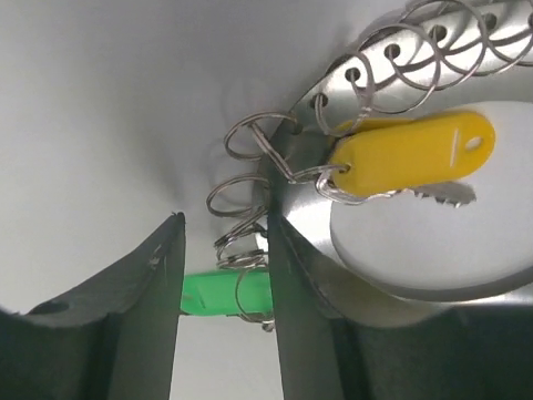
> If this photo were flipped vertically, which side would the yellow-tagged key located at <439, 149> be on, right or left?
right
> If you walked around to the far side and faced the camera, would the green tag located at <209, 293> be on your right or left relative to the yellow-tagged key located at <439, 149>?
right
